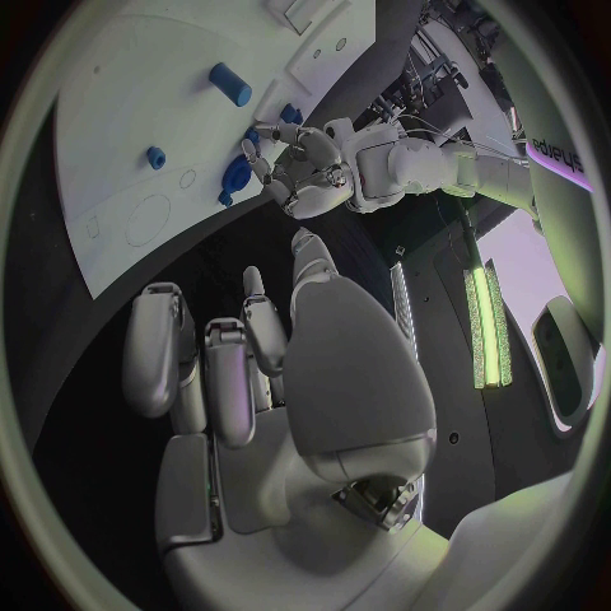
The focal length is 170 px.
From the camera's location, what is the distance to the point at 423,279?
7.534 feet

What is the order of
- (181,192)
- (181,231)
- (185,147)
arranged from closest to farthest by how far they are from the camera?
(185,147)
(181,192)
(181,231)

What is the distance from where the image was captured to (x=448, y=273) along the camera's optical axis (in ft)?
6.225

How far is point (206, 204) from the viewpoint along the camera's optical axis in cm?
24.0

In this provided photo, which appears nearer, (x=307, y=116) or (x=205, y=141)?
(x=205, y=141)

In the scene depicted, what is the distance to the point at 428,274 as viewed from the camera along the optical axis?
224.1 cm

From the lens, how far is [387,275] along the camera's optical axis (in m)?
2.868

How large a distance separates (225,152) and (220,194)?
0.255 feet

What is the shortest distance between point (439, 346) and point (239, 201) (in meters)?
2.249

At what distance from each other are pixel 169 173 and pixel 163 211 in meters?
0.048

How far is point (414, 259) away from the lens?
105.48 inches

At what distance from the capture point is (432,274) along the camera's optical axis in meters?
2.174

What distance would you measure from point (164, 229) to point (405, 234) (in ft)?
11.212

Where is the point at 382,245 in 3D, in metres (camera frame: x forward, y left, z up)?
(2.949, -1.532, 0.911)

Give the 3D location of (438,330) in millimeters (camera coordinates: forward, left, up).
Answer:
(1711, -1698, -249)

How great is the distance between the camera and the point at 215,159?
180 mm

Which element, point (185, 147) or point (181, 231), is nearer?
point (185, 147)

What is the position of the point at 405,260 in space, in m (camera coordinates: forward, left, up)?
(2.886, -1.993, 0.690)

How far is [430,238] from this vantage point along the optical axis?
2501mm

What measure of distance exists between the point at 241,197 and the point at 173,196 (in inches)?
7.83

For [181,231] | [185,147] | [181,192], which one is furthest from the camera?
[181,231]

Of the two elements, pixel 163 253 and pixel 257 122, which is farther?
pixel 163 253

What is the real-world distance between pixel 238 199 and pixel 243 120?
0.602ft
